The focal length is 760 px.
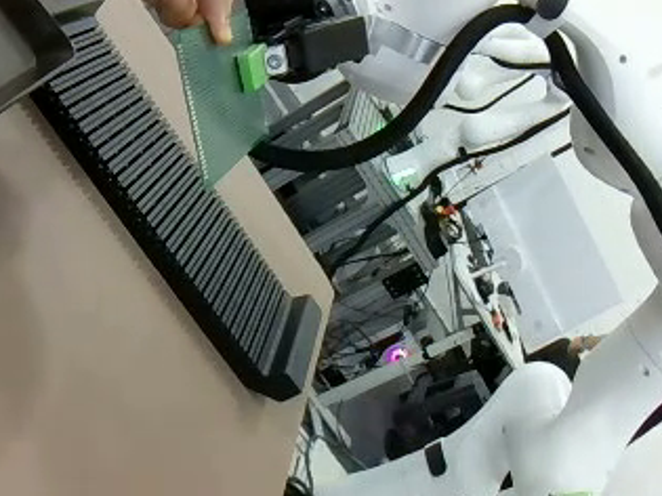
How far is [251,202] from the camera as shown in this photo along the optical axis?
986 millimetres

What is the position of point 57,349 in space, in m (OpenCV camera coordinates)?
(-0.205, 0.075, 0.544)

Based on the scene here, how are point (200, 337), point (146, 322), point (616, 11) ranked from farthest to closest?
point (616, 11)
point (200, 337)
point (146, 322)

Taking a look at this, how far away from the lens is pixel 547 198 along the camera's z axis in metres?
2.552

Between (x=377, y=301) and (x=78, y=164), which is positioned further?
(x=377, y=301)

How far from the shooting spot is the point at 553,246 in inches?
99.99

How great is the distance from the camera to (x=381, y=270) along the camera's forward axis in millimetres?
2730

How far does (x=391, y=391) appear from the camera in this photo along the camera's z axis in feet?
11.608

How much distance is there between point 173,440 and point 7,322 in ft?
0.608

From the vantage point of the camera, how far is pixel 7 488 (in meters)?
0.436

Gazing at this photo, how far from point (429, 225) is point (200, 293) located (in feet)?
6.620

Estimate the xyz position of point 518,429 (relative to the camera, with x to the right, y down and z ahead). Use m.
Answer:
(0.246, 0.232, 0.952)

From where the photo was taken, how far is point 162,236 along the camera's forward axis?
0.729 metres

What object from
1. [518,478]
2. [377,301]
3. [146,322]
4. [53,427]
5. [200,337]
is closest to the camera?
[53,427]

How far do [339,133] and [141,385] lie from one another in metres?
1.951

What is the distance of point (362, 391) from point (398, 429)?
47.2 centimetres

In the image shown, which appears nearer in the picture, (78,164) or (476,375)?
(78,164)

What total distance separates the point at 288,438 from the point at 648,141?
0.476m

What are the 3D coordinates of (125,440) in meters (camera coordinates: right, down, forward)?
(-0.160, 0.149, 0.566)

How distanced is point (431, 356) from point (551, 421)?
1.939 metres

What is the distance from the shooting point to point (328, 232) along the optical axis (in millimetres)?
2667

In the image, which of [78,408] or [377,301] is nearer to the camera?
[78,408]

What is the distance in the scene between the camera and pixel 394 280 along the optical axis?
2730mm
